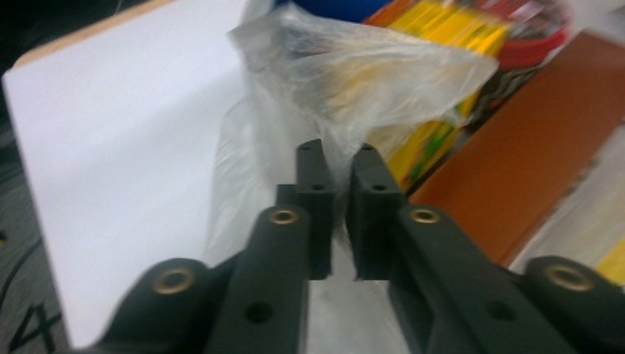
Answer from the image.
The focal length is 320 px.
### Is it the point at (108, 129) or the point at (126, 65) that's closer to the camera?
I'd say the point at (108, 129).

### How far does the point at (572, 205) sit from the point at (211, 258)? Roughly is fine.
They're about 22 centimetres apart.

### need distance the point at (438, 235) to the point at (126, 65)
Roughly is fine.
34 centimetres or so.

### Which is closer to where the photo was taken from, the point at (438, 235) or the point at (211, 258)?
The point at (438, 235), it seems.

### depth of the point at (131, 34)
Roughly is fine.
Approximately 33 centimetres.

### What's the distance from my viewpoint to the point at (186, 56)? Roughly is fine.
Somewhere near 31 centimetres.

